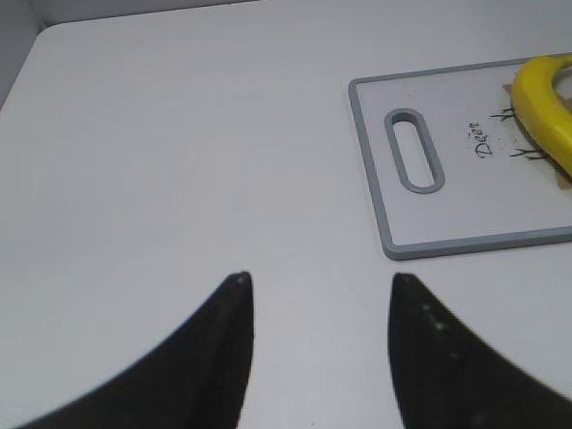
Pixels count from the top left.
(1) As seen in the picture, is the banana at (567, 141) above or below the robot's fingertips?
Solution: Above.
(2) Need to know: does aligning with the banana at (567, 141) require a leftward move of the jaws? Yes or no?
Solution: No.
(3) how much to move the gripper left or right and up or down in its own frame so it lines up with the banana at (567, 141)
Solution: 0.213 m to the right and 0.037 m down.
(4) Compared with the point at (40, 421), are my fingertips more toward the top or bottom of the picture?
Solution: Top.
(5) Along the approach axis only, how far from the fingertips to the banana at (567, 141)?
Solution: About 0.293 m.
